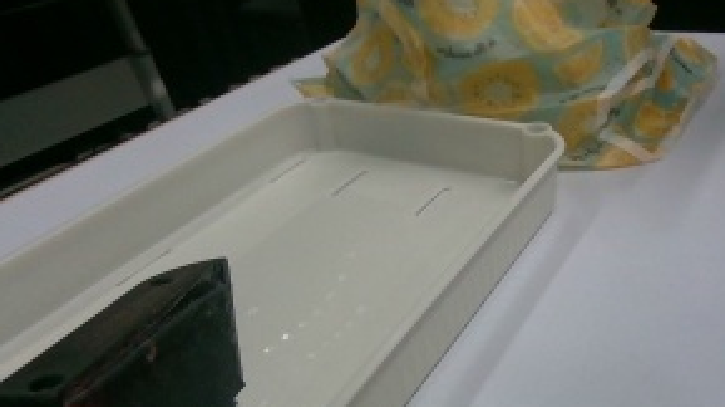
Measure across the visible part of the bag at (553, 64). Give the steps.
True span ≈ 24.7 cm
Opposite edges: (358, 11), (695, 103)
Span in the image = √((695 − 358)² + (103 − 11)²) = 349 px
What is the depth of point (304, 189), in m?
0.358
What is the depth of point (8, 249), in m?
0.340
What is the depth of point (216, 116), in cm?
48.4
